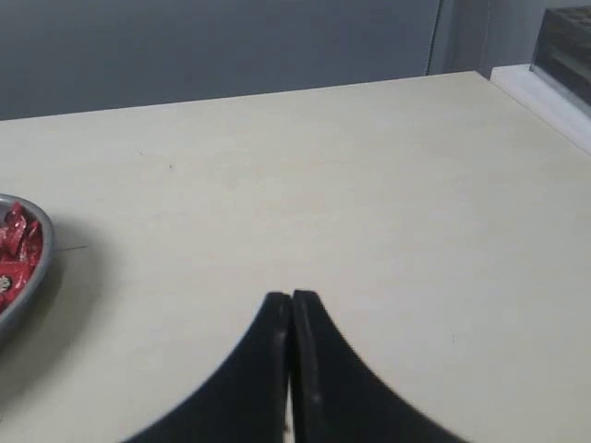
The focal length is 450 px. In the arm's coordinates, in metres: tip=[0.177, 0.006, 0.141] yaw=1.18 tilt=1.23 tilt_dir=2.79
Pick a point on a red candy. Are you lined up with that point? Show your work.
Red candy: pixel (21, 237)
Where the gripper would land, going straight down: below the picture
Gap right in the picture ~ -0.229 m
Gap up in the picture ~ 0.194 m
Picture right, in the arm's axes = (cos(yaw), sin(yaw)) = (cos(1.18), sin(1.18)) = (0.381, 0.925)
Picture up, in the arm's axes = (-sin(yaw), cos(yaw)) = (-0.925, 0.381)
Move = gap right * picture right + gap up * picture up = -0.229 * (0.381, 0.925) + 0.194 * (-0.925, 0.381) = (-0.267, -0.138) m
Goal = tip + move = (0.177, 0.006) + (-0.267, -0.138) = (-0.090, -0.132) m
Distance to move = sqrt((-0.267)**2 + (-0.138)**2) = 0.301 m
Lined up (within 0.02 m)? 0.301 >= 0.02, so no
